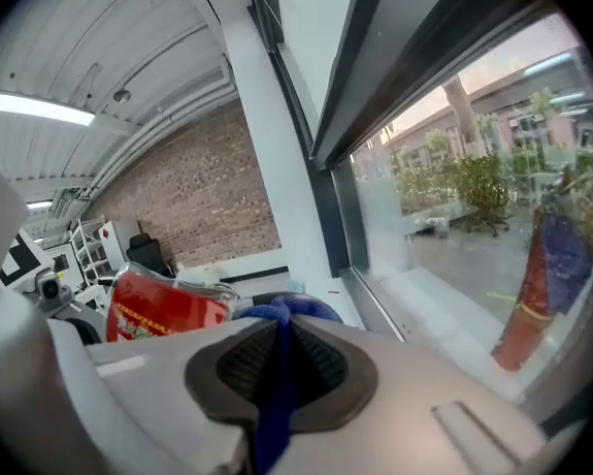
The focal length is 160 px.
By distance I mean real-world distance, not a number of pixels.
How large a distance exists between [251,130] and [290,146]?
0.258 meters

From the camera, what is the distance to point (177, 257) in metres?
2.135

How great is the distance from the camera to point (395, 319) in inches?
17.59

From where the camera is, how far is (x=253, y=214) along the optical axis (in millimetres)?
1979

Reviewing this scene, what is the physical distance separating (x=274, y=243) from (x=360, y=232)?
140.1cm

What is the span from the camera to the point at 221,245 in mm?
2079

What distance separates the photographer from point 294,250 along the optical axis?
934 mm

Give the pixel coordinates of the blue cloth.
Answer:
[272, 408]

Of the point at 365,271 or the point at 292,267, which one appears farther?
the point at 292,267

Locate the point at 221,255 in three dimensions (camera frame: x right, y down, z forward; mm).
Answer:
(-1101, 267, 2115)

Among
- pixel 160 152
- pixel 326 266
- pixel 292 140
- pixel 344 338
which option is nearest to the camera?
pixel 344 338

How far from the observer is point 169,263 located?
2091 millimetres

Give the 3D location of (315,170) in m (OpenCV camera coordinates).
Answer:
(0.102, -0.355, 0.790)

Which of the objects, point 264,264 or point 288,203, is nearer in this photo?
point 288,203

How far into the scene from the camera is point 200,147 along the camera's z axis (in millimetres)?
1756

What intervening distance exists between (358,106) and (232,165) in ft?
6.612

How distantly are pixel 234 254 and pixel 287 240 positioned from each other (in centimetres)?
146.6

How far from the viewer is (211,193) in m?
1.912
